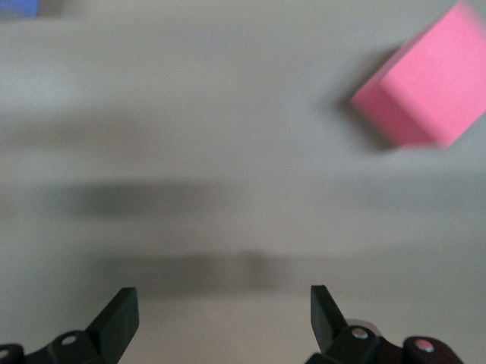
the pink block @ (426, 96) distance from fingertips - 16.7 centimetres
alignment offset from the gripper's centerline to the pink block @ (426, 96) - 12.3 centimetres right and 11.0 centimetres up
